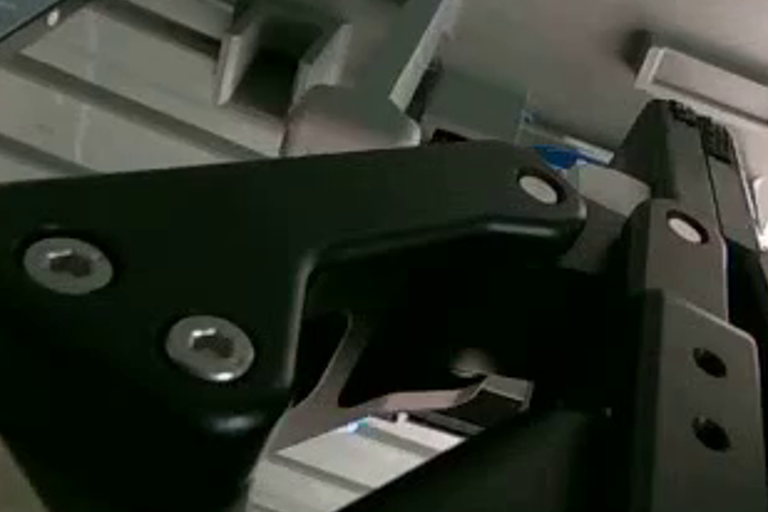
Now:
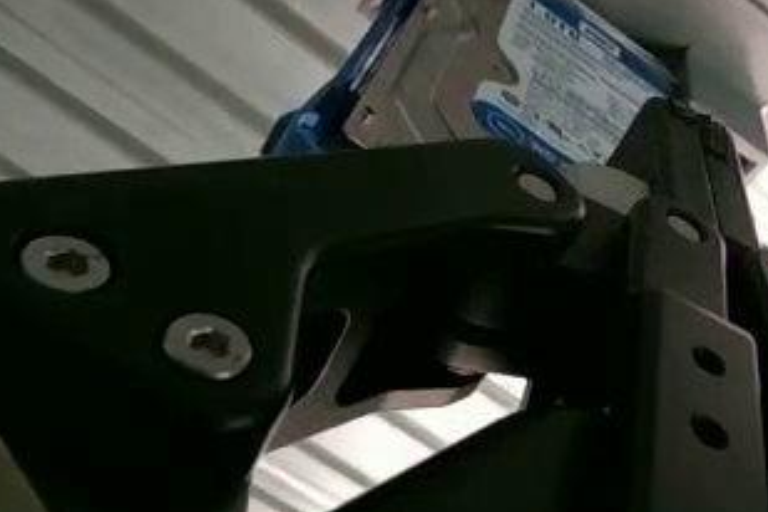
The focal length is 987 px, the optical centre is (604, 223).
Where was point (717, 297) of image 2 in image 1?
on the gripper
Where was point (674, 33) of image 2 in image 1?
hidden
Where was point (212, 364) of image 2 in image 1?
on the gripper
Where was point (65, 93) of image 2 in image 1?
hidden
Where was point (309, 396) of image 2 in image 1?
on the gripper
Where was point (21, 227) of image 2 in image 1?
on the gripper
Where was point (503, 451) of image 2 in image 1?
on the gripper
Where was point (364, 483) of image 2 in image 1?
out of view
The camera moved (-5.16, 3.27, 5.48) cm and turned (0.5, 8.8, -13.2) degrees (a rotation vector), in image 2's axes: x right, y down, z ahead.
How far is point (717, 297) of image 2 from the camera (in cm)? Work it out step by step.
In image 1: it moves with the camera, so can't triangulate
Estimated depth: about 11.3 cm
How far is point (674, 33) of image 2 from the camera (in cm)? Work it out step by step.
In image 1: hidden, so can't triangulate
Estimated depth: about 32.0 cm
